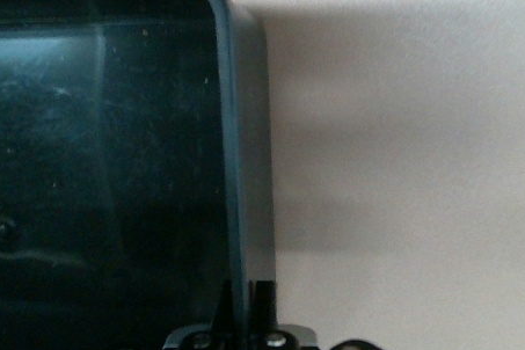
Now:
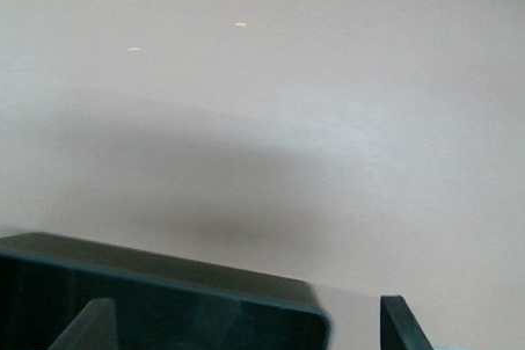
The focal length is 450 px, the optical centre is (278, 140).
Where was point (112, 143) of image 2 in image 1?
out of view
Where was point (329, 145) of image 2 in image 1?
out of view
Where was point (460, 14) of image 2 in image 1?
out of view
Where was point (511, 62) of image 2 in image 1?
out of view
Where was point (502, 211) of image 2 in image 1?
out of view
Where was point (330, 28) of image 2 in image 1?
out of view
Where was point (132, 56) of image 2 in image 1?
out of view
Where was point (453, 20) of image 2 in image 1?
out of view
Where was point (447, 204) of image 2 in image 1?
out of view
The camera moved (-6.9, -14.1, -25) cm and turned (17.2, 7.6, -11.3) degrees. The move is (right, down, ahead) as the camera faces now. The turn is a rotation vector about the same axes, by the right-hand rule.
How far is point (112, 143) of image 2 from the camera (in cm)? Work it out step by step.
Same point in image 1: out of view, so can't triangulate
Depth: about 46.4 cm
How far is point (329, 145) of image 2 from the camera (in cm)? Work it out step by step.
Same point in image 1: out of view, so can't triangulate
Depth: about 45.6 cm
